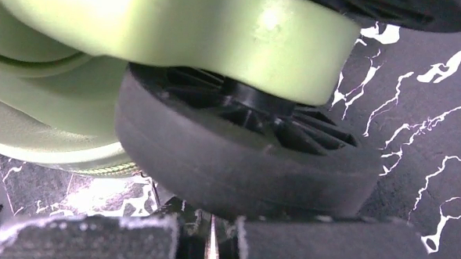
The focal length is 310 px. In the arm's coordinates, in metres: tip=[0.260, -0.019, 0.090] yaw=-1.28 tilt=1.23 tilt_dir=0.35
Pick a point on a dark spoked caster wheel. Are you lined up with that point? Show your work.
Dark spoked caster wheel: at (230, 156)
Going straight down, the gripper lands at: (213, 167)
Error right in the image ≈ 0.019 m
Error up in the image ≈ -0.019 m (measured parallel to the ground, though from here the point appears above the landing spot)
Image right, in the arm's axes = (cos(yaw), sin(yaw)) = (cos(-1.28), sin(-1.28)) = (0.287, -0.958)
Image up, in the arm's axes = (-sin(yaw), cos(yaw)) = (0.958, 0.287)
Move = error right × image right + error up × image up = 0.019 × (0.287, -0.958) + (-0.019) × (0.958, 0.287) = (-0.013, -0.024) m
Goal = tip + move = (0.260, -0.019) + (-0.013, -0.024) = (0.247, -0.043) m
Distance to move = √((-0.013)² + (-0.024)²) = 0.027 m
Lined up (within 0.02 m)? 0.027 ≥ 0.02, so no
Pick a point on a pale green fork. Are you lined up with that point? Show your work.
Pale green fork: at (199, 7)
Going straight down, the gripper lands at: (213, 167)
Error right in the image ≈ 0.014 m (measured parallel to the ground, though from here the point appears left of the landing spot)
Error up in the image ≈ 0.012 m
Image right, in the arm's axes = (cos(yaw), sin(yaw)) = (cos(-1.28), sin(-1.28)) = (0.287, -0.958)
Image up, in the arm's axes = (-sin(yaw), cos(yaw)) = (0.958, 0.287)
Move = error right × image right + error up × image up = 0.014 × (0.287, -0.958) + 0.012 × (0.958, 0.287) = (0.016, -0.010) m
Goal = tip + move = (0.260, -0.019) + (0.016, -0.010) = (0.276, -0.029) m
Distance to move = √(0.016² + (-0.010)²) = 0.019 m
Lined up (within 0.02 m)? 0.019 < 0.02, so yes
